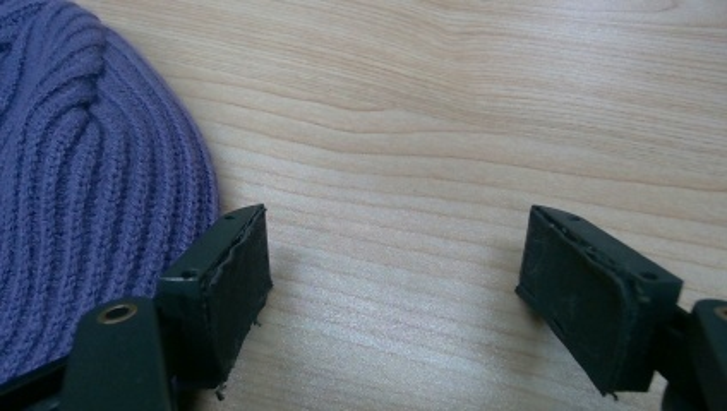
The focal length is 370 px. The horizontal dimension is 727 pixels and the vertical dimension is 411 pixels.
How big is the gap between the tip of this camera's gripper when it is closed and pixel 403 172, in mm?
19

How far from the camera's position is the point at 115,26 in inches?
6.11

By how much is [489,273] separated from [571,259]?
3.4cm

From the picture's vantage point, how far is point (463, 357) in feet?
0.310

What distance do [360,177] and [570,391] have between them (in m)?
0.080

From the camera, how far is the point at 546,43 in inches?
5.78

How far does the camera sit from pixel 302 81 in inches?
5.48

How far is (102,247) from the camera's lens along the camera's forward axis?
98 mm

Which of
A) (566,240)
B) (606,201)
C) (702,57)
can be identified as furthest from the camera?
(702,57)

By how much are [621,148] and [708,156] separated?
28 mm

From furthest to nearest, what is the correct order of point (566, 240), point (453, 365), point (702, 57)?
point (702, 57) > point (453, 365) > point (566, 240)

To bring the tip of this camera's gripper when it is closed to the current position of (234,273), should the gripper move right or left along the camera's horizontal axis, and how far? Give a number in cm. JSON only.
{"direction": "left", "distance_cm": 3.4}

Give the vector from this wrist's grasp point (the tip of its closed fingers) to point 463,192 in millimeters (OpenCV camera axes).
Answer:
(23, -10, 4)

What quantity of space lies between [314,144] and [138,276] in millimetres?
64

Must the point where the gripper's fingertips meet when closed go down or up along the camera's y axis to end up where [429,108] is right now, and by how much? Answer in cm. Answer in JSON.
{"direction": "up", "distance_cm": 4.1}

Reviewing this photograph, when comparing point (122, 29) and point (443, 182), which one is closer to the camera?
point (443, 182)

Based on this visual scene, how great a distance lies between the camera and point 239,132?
12.8cm

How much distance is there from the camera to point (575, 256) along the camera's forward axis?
7.1 centimetres

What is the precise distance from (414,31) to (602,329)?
0.420 feet

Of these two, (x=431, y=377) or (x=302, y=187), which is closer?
(x=431, y=377)

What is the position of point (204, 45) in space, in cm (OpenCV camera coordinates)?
(-6.3, -6.4, 14.9)

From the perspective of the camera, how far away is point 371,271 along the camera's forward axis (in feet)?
0.345

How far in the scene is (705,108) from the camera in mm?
131

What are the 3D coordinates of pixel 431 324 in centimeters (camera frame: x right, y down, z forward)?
(1.8, 3.2, 9.8)

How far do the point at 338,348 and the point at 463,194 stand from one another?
0.059m

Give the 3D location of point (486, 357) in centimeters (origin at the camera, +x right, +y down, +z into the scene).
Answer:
(3.1, 3.9, 9.5)

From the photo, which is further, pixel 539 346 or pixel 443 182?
pixel 443 182
